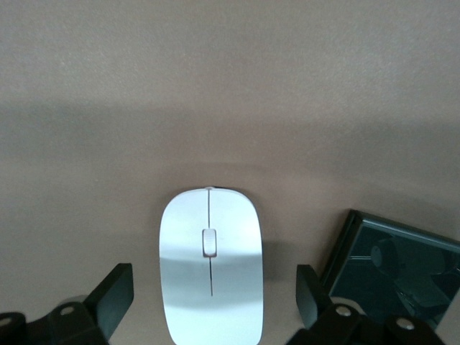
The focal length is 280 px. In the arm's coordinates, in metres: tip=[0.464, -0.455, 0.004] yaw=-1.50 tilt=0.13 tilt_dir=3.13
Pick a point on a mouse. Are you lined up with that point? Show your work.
Mouse: pixel (211, 267)
Where the gripper would land: (214, 280)
Offset right in the picture ≈ 0.000 m
Offset up in the picture ≈ 0.014 m
Picture right, in the arm's axes = (cos(yaw), sin(yaw)) = (cos(-1.50), sin(-1.50)) = (0.071, -0.997)
Picture up, in the arm's axes = (-sin(yaw), cos(yaw)) = (0.997, 0.071)
Move = offset right × picture right + offset up × picture up = 0.000 × (0.071, -0.997) + 0.014 × (0.997, 0.071) = (0.014, 0.001) m
New position = tip + move = (0.464, -0.455) + (0.014, 0.001) = (0.478, -0.454) m
Distance to move = √(0.014² + 0.001²) = 0.014 m
Lined up (within 0.02 m)? 0.014 < 0.02, so yes
